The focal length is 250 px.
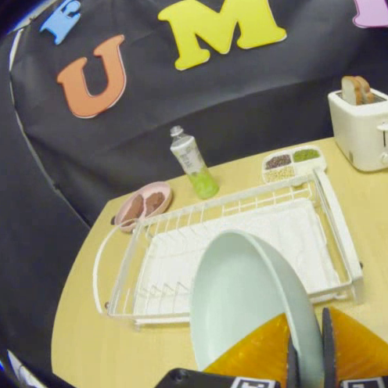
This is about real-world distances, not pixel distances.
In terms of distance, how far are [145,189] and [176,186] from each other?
4.43 inches

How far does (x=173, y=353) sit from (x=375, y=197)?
0.495m

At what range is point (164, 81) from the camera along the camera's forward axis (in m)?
0.750

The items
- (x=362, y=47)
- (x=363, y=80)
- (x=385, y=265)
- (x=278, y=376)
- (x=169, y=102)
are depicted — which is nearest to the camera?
(x=278, y=376)

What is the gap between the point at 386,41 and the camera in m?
0.470

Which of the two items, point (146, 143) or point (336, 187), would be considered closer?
point (336, 187)

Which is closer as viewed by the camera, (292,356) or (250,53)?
(292,356)

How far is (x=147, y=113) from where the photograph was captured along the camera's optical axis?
0.823 m

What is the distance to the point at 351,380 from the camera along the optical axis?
48 millimetres

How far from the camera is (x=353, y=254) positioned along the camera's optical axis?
9.04 inches

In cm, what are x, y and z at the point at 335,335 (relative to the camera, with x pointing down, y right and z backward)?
(7.8, 5.9, -8.8)

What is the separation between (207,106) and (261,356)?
2.614 ft

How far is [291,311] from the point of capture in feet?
0.333

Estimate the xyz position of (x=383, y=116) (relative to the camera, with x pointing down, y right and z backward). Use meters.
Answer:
(-0.185, 0.335, -0.357)

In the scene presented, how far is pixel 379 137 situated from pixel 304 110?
0.361 metres

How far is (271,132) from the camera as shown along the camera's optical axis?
0.778 m

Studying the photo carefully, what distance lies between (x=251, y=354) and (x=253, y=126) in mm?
785

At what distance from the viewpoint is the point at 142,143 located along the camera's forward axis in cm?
89.7

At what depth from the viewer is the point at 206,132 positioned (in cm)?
83.3

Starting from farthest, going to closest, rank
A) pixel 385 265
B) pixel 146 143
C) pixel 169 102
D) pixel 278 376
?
pixel 146 143, pixel 169 102, pixel 385 265, pixel 278 376

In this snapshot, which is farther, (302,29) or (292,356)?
(302,29)

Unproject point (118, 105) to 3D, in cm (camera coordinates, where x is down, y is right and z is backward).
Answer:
(-34.6, -30.9, -82.1)

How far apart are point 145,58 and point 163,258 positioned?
683mm
